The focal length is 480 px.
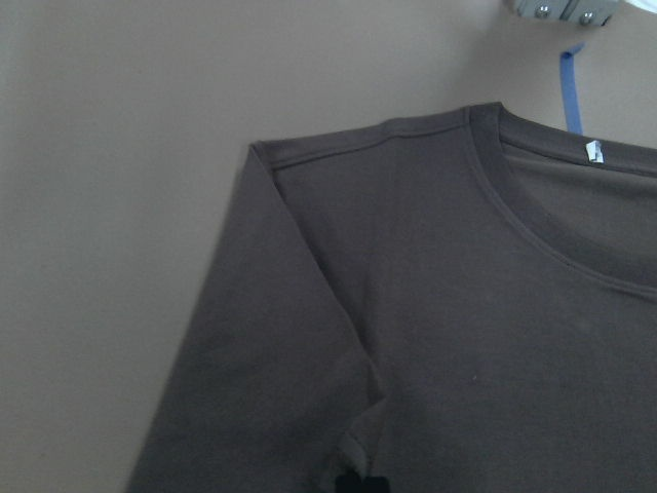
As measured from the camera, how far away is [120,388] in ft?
0.731

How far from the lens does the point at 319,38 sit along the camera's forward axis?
327 millimetres

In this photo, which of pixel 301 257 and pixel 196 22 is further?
pixel 196 22

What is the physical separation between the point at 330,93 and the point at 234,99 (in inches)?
2.39

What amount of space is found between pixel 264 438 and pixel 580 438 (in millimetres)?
150

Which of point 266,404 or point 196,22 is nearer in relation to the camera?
point 266,404

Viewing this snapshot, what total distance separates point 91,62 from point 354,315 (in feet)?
0.762

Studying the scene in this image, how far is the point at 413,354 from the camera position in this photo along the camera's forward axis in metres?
0.239

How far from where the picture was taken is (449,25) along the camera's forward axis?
342mm

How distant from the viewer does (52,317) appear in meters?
0.234

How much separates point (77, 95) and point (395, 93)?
198 mm

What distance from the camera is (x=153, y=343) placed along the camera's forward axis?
0.233 metres

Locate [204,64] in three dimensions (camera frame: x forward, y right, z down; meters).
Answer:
(0.310, -0.081, -0.120)

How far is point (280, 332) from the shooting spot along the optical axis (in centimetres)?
23.8

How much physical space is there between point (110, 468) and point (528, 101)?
31.8 centimetres

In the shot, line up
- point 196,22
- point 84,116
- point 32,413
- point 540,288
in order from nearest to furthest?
point 32,413, point 540,288, point 84,116, point 196,22

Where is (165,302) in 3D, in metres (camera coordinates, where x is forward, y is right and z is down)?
(0.242, -0.083, 0.027)

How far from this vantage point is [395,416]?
22.5 cm

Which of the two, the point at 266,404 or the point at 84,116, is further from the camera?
the point at 84,116

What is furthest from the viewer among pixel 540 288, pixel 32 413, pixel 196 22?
pixel 196 22

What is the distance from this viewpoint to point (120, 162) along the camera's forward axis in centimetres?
27.4

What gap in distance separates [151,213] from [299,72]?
134mm

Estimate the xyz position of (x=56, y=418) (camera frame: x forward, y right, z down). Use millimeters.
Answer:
(215, -123, 77)
